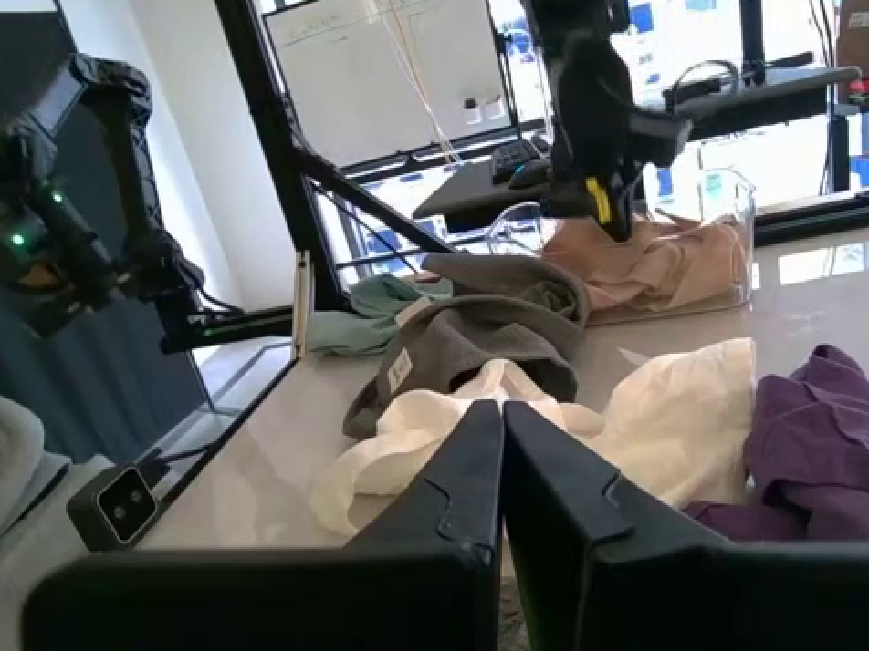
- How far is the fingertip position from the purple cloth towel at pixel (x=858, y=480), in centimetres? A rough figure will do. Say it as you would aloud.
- Twenty centimetres.
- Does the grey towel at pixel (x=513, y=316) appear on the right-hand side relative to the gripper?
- Yes.
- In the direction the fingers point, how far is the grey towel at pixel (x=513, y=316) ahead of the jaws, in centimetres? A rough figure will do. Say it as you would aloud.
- Thirty-six centimetres.
